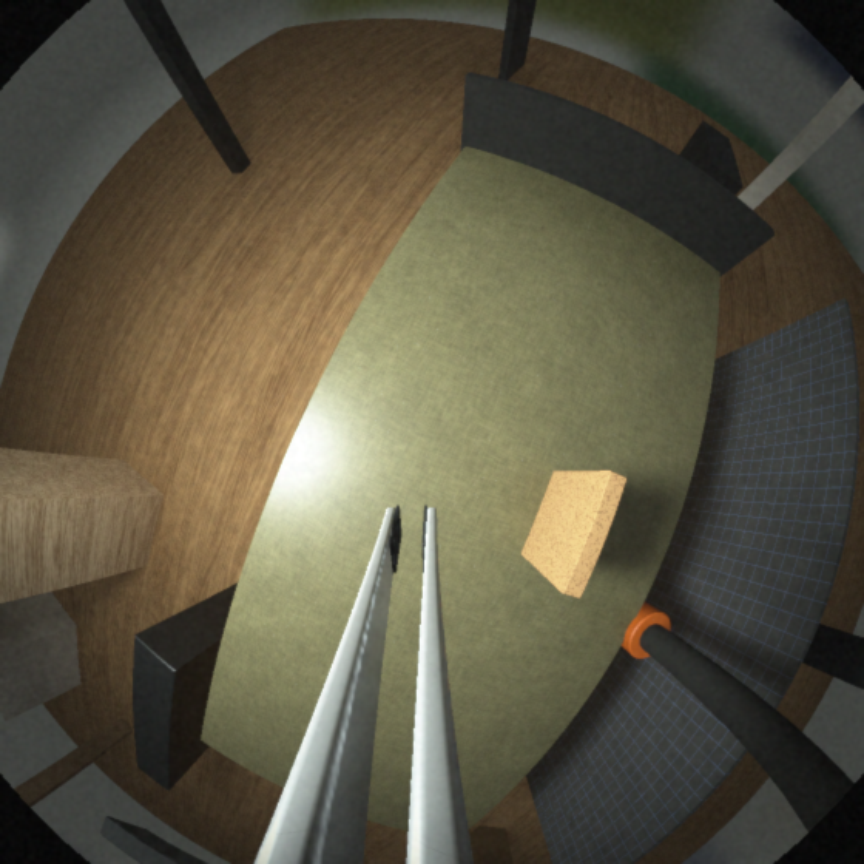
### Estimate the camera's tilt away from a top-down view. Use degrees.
7

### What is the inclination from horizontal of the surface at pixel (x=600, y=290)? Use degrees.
0

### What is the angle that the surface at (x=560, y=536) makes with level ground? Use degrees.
90

